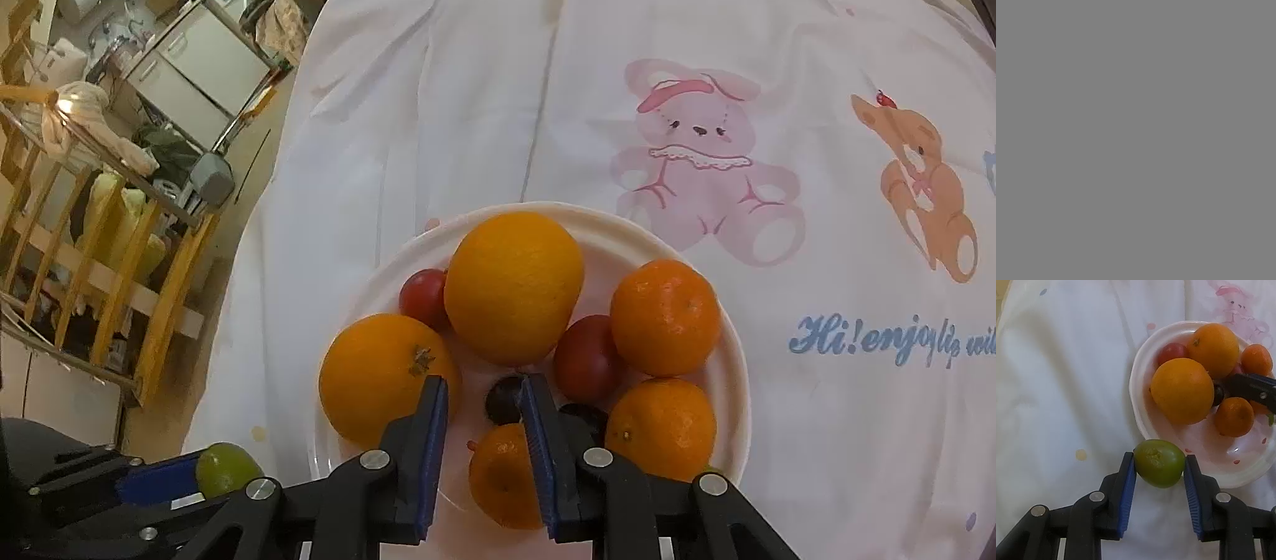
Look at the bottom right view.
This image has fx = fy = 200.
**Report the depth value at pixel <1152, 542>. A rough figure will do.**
16 centimetres

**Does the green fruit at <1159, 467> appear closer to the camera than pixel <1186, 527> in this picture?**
yes

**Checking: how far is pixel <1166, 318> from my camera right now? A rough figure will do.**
22 centimetres

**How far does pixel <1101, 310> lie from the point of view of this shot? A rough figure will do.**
20 centimetres

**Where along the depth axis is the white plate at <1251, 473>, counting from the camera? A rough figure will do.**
17 centimetres

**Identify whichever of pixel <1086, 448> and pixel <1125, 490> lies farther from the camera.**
pixel <1086, 448>

